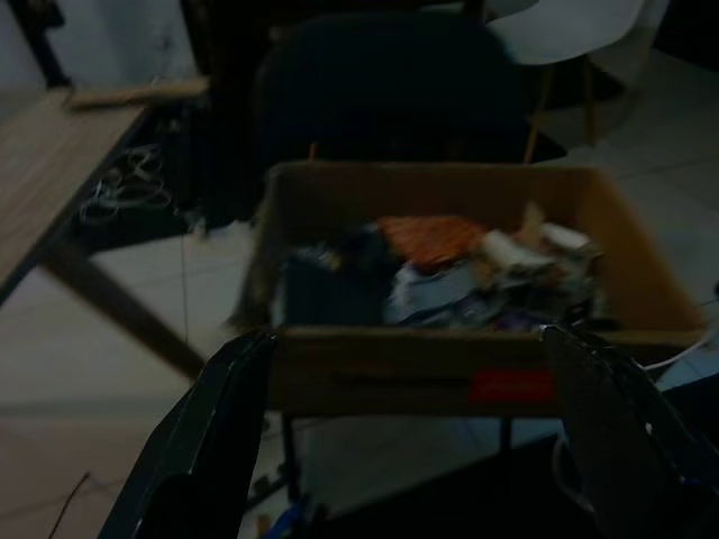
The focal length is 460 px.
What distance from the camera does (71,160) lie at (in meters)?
0.39

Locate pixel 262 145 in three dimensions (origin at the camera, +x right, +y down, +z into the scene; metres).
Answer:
(-0.153, -0.192, 0.688)

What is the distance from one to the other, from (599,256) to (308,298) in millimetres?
404

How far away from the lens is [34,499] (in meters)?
0.84

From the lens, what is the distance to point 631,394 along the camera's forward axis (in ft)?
0.25

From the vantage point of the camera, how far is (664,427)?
0.229 feet

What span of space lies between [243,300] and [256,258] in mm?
68

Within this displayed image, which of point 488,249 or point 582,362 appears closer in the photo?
point 582,362

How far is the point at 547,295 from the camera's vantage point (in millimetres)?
552

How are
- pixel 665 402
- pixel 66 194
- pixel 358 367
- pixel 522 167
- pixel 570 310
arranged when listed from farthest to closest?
pixel 522 167
pixel 570 310
pixel 358 367
pixel 66 194
pixel 665 402

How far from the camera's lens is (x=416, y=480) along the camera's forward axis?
857mm

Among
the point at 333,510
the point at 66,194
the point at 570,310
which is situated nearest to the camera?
the point at 66,194

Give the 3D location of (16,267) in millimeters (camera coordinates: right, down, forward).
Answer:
(-229, -3, 298)

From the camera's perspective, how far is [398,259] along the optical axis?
595 mm

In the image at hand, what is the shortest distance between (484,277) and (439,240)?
0.256 feet

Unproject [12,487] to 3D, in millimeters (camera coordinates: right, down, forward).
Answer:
(-655, 402, 850)

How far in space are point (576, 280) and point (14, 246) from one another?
580mm

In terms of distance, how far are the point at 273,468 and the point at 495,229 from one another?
609mm

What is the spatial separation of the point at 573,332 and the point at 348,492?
33.62 inches

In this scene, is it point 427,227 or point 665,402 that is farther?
point 427,227

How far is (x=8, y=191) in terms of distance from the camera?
359 millimetres

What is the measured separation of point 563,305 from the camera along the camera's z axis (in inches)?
21.96

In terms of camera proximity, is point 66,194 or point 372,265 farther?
point 372,265
